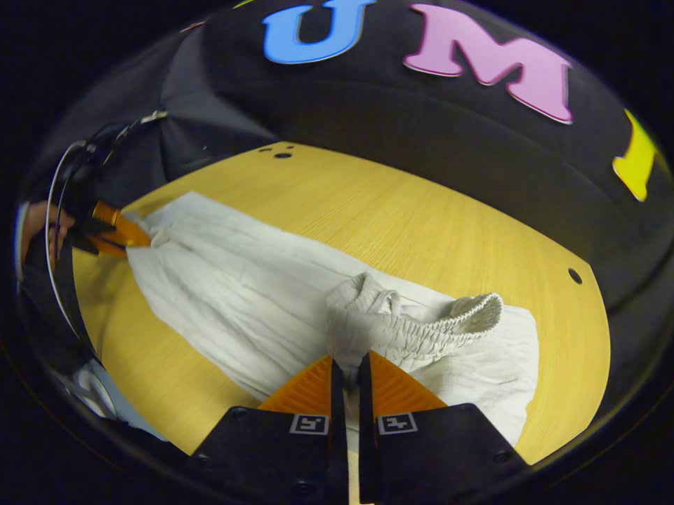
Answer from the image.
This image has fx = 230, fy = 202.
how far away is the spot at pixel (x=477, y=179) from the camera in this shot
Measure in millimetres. Approx. 463 mm.
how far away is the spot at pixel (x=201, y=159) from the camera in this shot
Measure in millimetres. Approx. 765 mm.
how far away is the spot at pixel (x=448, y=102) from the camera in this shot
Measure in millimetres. Approx. 341 mm.
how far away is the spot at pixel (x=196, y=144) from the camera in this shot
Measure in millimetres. Approx. 708 mm.
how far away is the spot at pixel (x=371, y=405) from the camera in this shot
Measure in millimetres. Approx. 77 mm.
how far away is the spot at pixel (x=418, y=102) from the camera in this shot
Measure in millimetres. Approx. 376 mm.
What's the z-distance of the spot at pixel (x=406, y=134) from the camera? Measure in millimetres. Approx. 464 mm.
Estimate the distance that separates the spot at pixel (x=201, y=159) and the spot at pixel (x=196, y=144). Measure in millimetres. Approx. 86 mm.
